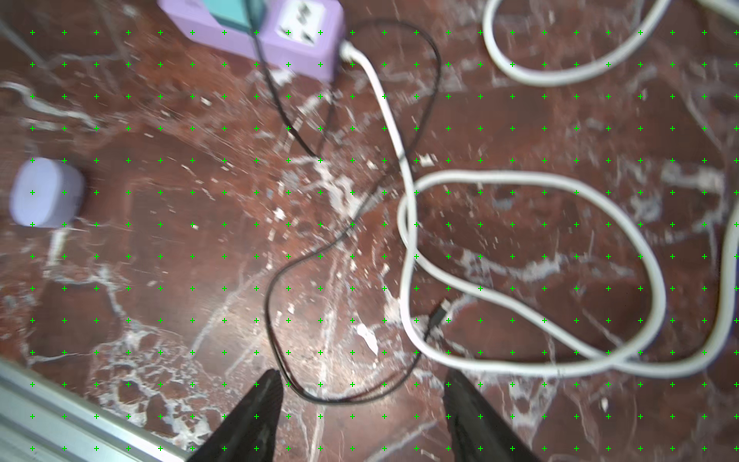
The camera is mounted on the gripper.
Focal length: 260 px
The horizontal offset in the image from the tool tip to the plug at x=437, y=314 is 0.07 meters to the right.
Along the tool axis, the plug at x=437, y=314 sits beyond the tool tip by 0.11 meters.
